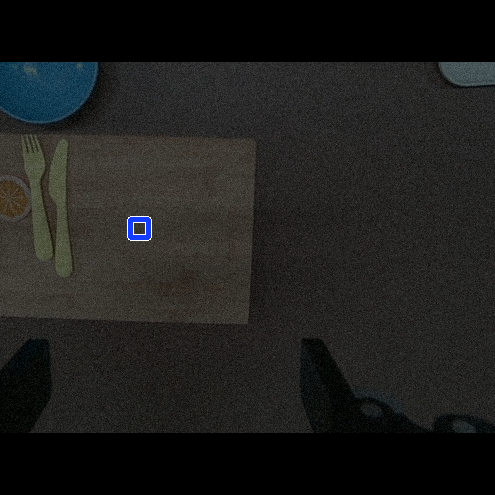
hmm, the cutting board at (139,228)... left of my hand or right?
Left.
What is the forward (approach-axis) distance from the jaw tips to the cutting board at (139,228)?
Approx. 14.4 in.
